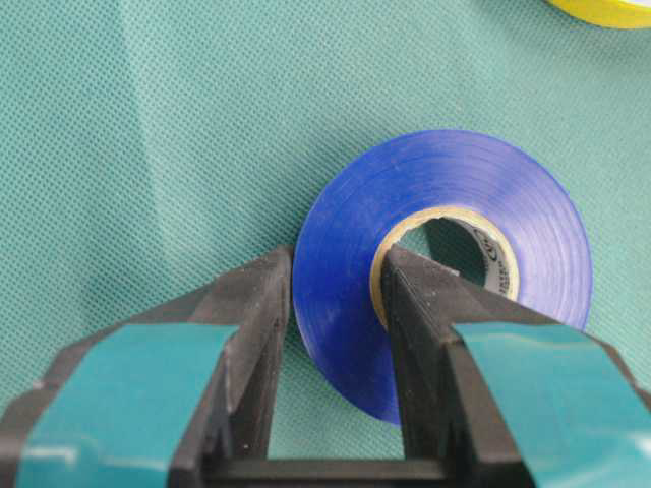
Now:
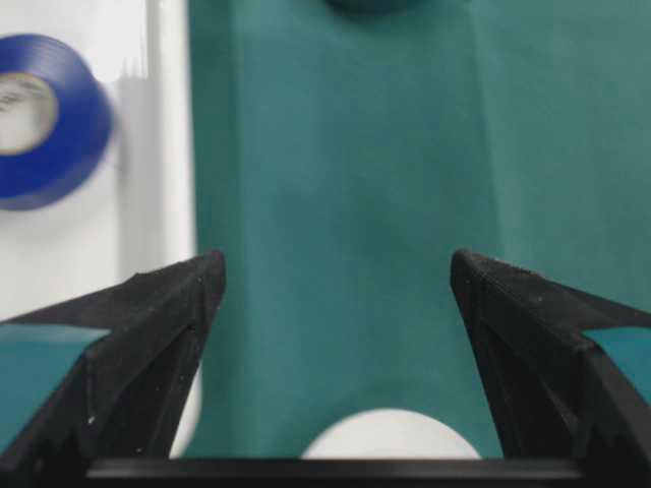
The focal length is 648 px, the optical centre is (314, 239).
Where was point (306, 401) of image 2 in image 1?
out of view
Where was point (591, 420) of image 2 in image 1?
on the gripper
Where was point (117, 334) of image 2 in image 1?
on the gripper
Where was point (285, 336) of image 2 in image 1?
out of view
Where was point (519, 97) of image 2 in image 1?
out of view
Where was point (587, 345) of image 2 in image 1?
on the gripper
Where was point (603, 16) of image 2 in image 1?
out of view
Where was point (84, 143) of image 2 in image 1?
out of view
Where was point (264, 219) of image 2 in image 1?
out of view
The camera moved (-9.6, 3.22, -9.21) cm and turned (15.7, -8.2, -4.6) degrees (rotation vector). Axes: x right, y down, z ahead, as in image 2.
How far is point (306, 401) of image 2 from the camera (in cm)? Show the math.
In image 1: out of view, so can't triangulate
Depth ≈ 25.6 cm
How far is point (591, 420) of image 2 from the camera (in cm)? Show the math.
In image 1: it moves with the camera, so can't triangulate
Depth ≈ 9.7 cm
